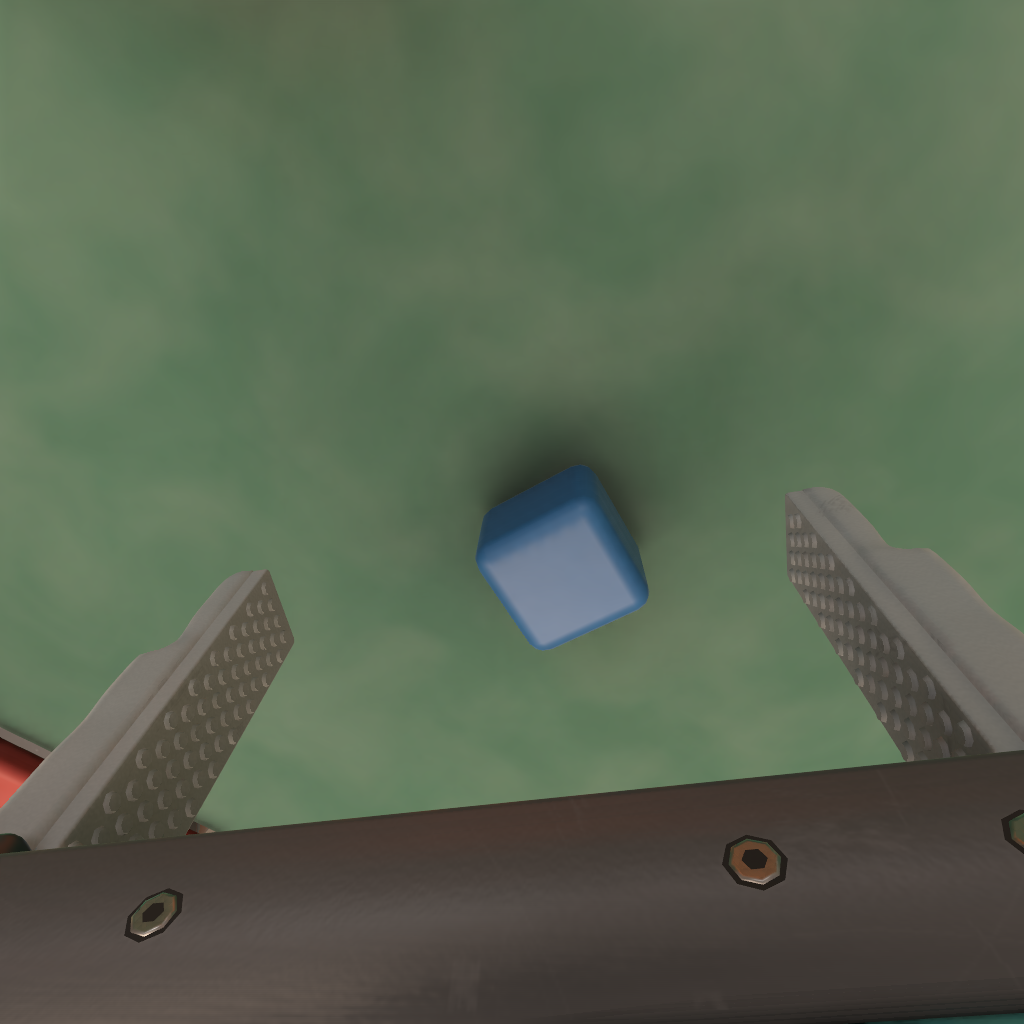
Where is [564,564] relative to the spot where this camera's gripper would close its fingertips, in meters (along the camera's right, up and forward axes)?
(0.010, 0.000, 0.017)

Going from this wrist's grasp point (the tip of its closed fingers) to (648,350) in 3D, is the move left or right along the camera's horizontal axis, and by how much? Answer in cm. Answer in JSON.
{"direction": "right", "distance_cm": 3.2}

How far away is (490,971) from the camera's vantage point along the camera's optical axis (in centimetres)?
5.0

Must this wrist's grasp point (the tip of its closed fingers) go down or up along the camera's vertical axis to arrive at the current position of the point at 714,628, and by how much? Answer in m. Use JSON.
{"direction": "down", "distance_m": 0.022}

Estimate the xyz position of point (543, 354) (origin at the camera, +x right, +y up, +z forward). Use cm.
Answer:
(0.8, 4.0, 17.8)

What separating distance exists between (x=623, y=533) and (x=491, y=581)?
36 millimetres

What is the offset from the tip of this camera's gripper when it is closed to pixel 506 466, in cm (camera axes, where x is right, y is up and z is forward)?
(-0.4, 2.5, 3.9)

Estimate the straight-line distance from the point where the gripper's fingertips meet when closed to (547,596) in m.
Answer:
0.023

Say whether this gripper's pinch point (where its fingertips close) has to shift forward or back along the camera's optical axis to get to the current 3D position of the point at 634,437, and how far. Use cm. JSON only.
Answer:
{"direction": "forward", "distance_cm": 3.4}

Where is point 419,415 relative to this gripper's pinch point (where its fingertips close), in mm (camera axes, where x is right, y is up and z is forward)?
(-27, 39, 34)

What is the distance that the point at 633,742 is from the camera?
0.752ft

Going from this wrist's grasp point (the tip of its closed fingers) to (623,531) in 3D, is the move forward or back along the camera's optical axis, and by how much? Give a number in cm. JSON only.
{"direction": "forward", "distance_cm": 2.9}

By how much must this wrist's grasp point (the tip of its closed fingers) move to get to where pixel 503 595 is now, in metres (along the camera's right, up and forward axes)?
(-0.005, -0.008, 0.022)

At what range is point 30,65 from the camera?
157 mm

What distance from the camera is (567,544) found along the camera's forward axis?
16.7 cm

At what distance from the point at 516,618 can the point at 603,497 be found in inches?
1.49

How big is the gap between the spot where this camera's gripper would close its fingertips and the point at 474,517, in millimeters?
49

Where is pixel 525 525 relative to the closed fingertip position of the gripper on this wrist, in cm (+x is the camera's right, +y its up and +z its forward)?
(0.1, 1.0, 1.7)

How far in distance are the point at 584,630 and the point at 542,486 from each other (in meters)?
0.039

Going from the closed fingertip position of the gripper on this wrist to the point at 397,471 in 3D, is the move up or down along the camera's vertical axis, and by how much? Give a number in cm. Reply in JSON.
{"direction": "up", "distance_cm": 2.4}
